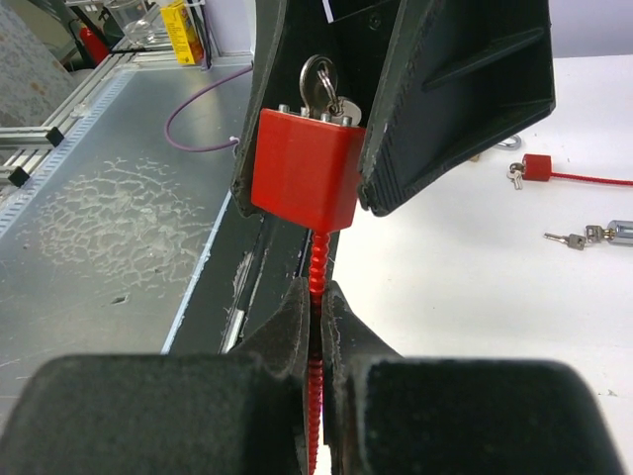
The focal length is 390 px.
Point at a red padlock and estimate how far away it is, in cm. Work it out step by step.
Position in the image: (307, 175)
Opposite edges: (299, 224), (313, 119)
Apparent size = √((313 − 299)² + (224 − 119)²) = 106 px
Physical size ≈ 2.9 cm
Distance = focal length × physical size ÷ apparent size = 390 × 2.9 ÷ 106 = 10.7 cm
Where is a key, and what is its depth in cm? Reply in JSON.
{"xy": [575, 241], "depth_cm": 42.5}
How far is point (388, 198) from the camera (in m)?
0.090
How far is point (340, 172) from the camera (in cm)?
10.1
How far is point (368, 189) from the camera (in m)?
0.089
